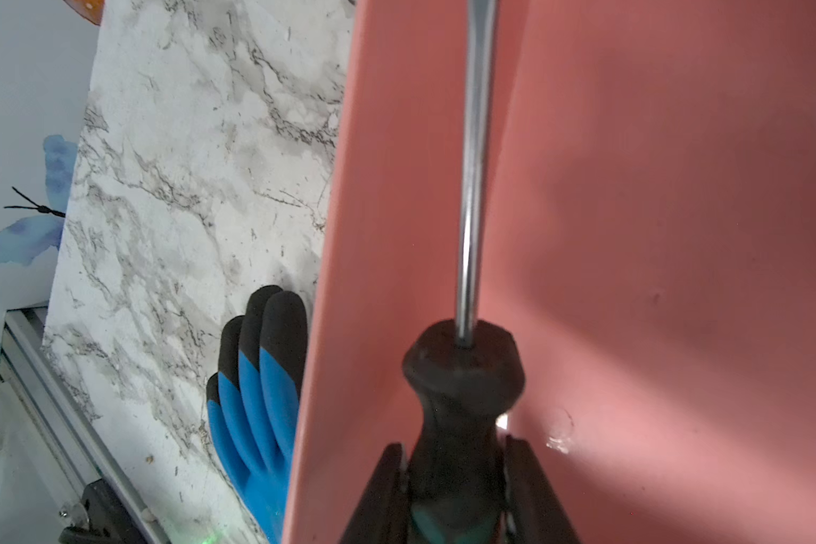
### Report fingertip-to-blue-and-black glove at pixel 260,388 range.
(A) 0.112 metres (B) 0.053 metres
A

